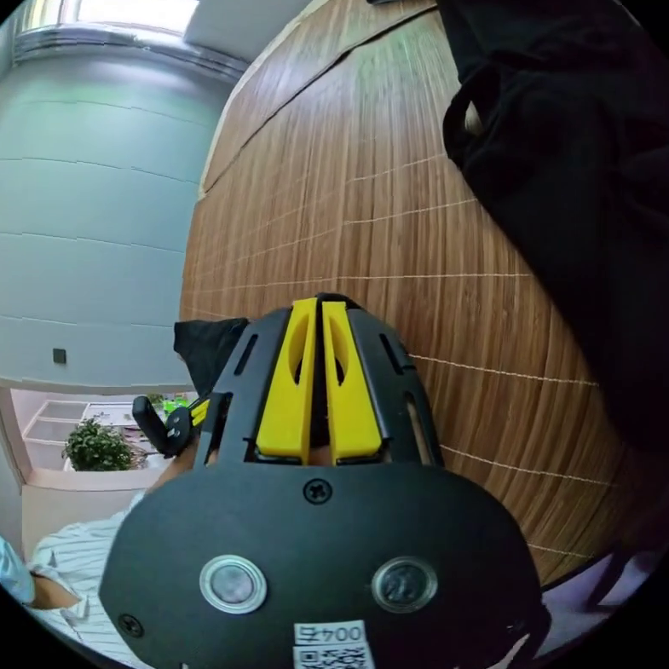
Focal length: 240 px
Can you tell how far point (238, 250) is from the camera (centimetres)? 51.0 cm.
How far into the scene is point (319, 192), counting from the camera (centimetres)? 29.9 cm.
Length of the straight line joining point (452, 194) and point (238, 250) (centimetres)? 48.4 cm.
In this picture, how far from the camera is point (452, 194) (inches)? 6.8 in.
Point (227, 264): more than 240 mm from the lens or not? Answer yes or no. Yes.
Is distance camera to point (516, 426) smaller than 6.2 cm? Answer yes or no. No.
